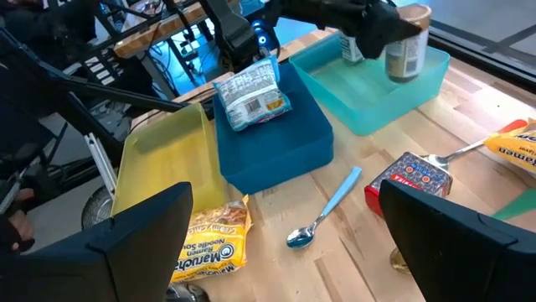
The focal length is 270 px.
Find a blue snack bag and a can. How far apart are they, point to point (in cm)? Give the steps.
Blue snack bag: at (255, 101), depth ≈ 54.3 cm
Can: at (412, 171), depth ≈ 33.9 cm
Offset across the image ≈ 23.7 cm
Depth offset = 54.3 − 33.9 = 20.4 cm
Straight-line distance = √(offset across the image² + depth offset²) = √(23.7² + 20.4²) = 31.3 cm
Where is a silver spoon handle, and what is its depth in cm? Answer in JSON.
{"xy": [449, 158], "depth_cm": 38.1}
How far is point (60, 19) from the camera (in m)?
1.491
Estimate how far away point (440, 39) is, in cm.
54.7
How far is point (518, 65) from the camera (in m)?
0.432
